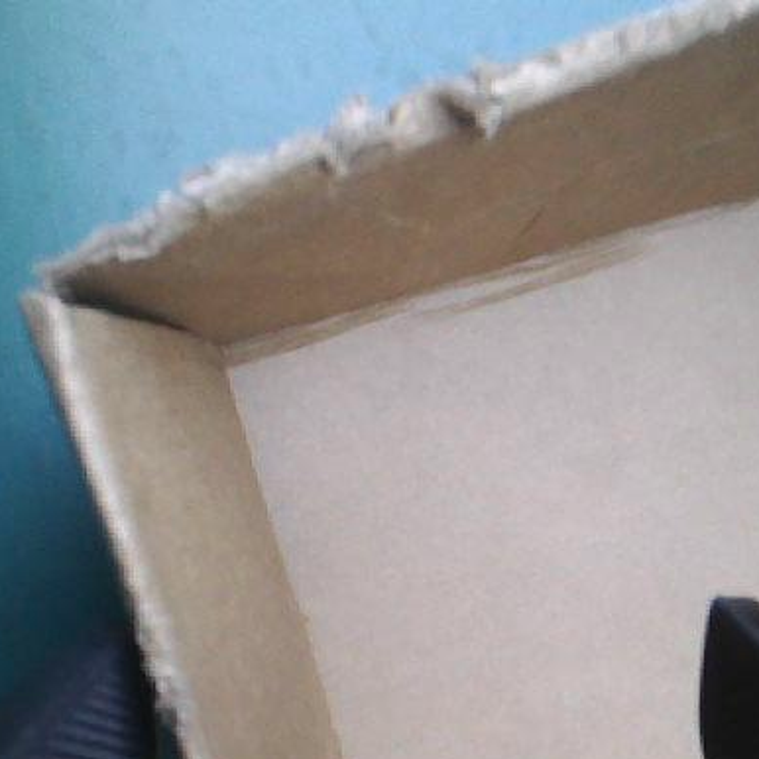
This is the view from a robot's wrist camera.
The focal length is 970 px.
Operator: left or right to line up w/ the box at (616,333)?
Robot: That's right.
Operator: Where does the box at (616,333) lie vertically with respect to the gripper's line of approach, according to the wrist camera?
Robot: Jog 16 millimeters up.
